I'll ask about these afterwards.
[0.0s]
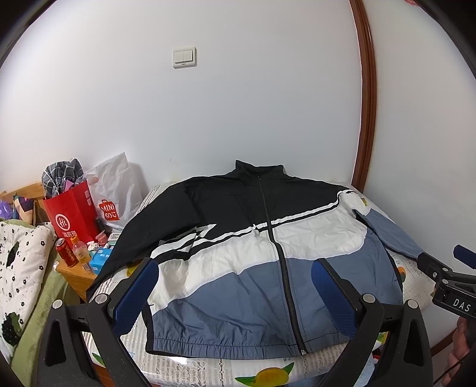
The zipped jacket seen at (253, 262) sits 0.341 meters from the camera.
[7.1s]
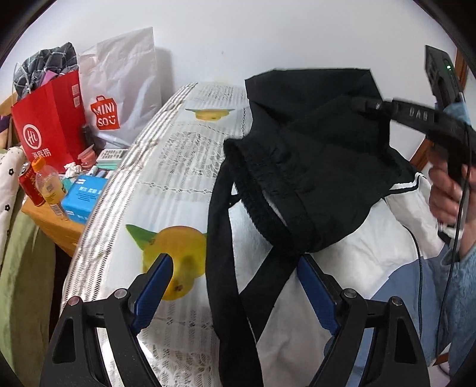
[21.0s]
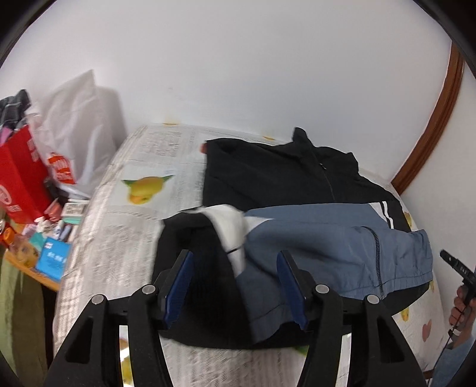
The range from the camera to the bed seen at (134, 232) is 0.208 meters.
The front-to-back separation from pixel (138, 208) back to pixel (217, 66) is 0.074 meters.
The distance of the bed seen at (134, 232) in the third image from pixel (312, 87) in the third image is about 0.454 meters.
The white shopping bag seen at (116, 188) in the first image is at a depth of 0.608 meters.
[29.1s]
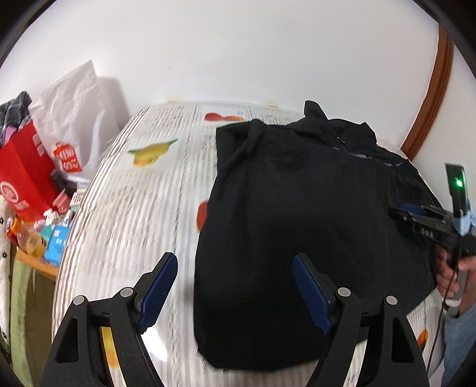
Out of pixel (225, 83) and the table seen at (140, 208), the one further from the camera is pixel (225, 83).
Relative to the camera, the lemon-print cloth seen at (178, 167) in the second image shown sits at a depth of 0.204 meters.
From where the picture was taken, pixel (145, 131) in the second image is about 0.242 meters away.
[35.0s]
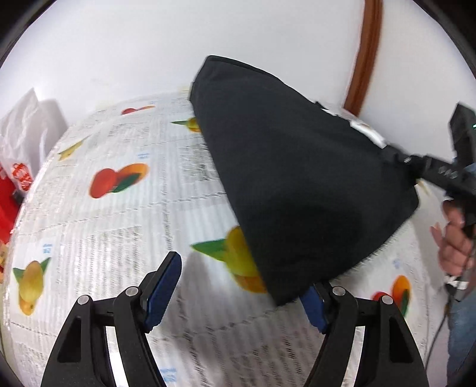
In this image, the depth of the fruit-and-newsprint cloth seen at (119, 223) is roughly 0.142 meters.
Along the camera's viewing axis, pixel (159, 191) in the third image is 0.258 meters out.
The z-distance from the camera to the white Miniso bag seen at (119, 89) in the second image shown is 0.302 meters.
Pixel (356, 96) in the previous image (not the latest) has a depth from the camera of 0.367 meters.
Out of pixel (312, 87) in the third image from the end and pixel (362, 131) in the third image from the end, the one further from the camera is pixel (362, 131) in the third image from the end.
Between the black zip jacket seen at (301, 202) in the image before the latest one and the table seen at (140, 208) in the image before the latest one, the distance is 0.178 meters.
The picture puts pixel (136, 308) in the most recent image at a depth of 0.061 meters.
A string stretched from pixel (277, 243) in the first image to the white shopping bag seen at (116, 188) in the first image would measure 0.614 meters.
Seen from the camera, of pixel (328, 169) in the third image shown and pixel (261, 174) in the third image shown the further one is pixel (328, 169) in the third image shown.
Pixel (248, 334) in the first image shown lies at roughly 0.215 meters from the camera.
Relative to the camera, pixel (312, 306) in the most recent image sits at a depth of 0.073 meters.
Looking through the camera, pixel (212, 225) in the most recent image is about 0.151 meters away.
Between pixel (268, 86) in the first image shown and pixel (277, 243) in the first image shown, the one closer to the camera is pixel (277, 243) in the first image shown.
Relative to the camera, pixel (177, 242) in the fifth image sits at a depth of 0.137 meters.
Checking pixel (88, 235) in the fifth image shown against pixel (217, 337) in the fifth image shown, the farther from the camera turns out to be pixel (88, 235) in the fifth image shown.
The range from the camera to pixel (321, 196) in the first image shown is 0.564 meters.
